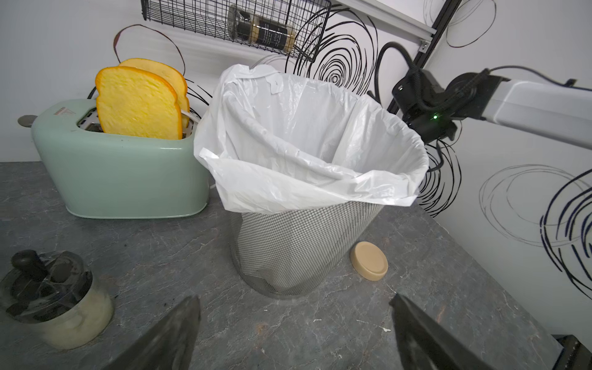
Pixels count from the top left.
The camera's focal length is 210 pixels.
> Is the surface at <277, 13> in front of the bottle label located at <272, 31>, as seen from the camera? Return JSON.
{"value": false}
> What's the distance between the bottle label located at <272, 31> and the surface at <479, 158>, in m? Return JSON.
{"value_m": 0.660}
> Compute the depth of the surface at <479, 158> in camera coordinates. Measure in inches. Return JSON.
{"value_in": 23.9}
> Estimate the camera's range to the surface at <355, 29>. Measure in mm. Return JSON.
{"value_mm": 568}
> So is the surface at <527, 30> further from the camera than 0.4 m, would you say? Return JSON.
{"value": true}
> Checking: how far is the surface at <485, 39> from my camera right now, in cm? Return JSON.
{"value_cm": 57.1}
